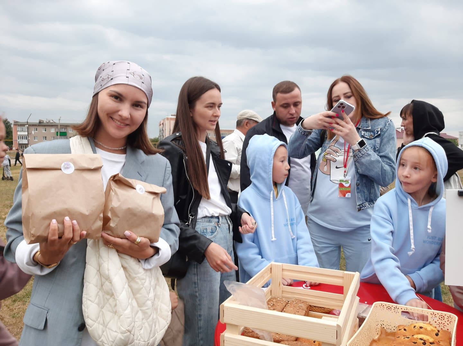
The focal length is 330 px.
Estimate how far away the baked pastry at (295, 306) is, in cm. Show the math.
Edges: (284, 306), (309, 310)
True size ≈ 11.4 cm
Apparent size = √((309 − 284)² + (310 − 306)²) = 25 px
Distance from the camera = focal length × true size / apparent size = 330 × 11.4 / 25 = 150.5 cm
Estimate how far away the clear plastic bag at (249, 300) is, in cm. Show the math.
Edges: (237, 282), (272, 342)
True size ≈ 27.7 cm
Apparent size = √((272 − 237)² + (342 − 282)²) = 69 px
Distance from the camera = focal length × true size / apparent size = 330 × 27.7 / 69 = 132.5 cm
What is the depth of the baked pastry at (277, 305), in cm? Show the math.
Edges: (266, 303), (287, 303)
True size ≈ 9.7 cm
Apparent size = 287 − 266 = 21 px
Distance from the camera = focal length × true size / apparent size = 330 × 9.7 / 21 = 152.4 cm
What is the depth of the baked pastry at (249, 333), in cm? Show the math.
Edges: (241, 334), (260, 338)
True size ≈ 7.4 cm
Apparent size = √((260 − 241)² + (338 − 334)²) = 19 px
Distance from the camera = focal length × true size / apparent size = 330 × 7.4 / 19 = 128.5 cm
